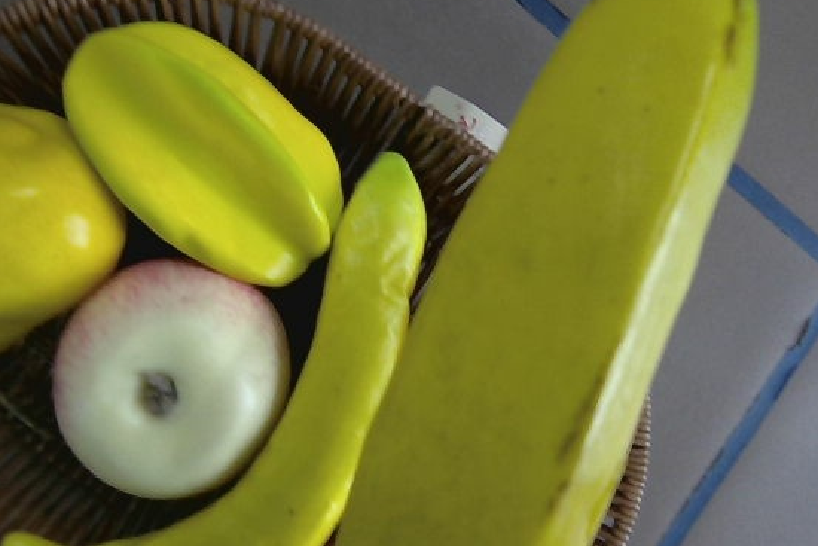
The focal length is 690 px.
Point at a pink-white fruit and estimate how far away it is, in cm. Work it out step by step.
Location: (171, 369)
Edge pixels: (125, 491), (211, 271)
Size in the image = sqrt((211 - 125)^2 + (491 - 271)^2) = 236 px
Real size: about 7.4 cm
Depth = focal length * real size / size in the image = 690 * 7.4 / 236 = 21.6 cm
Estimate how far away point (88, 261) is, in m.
0.21
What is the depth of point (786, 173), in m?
0.33
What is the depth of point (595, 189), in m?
0.10
